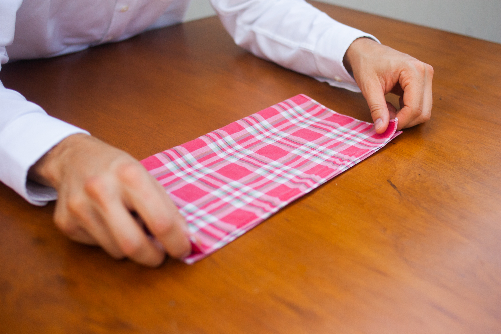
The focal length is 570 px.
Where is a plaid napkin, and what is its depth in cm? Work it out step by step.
Position in the image: (259, 166)
Opposite edges: (175, 202), (395, 120)
Span in the image = √((395 − 175)² + (202 − 120)²) = 235 px
True span ≈ 27.4 cm
Distance = focal length × true span / span in the image = 570 × 27.4 / 235 = 66.5 cm
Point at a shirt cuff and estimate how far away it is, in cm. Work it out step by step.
Position in the image: (336, 55)
Opposite edges: (332, 85), (341, 23)
Span in the image = √((341 − 332)² + (85 − 23)²) = 63 px
True span ≈ 9.7 cm
Distance = focal length × true span / span in the image = 570 × 9.7 / 63 = 87.8 cm
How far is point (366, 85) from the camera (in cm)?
79.5
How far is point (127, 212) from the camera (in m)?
0.531
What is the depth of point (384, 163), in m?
0.686
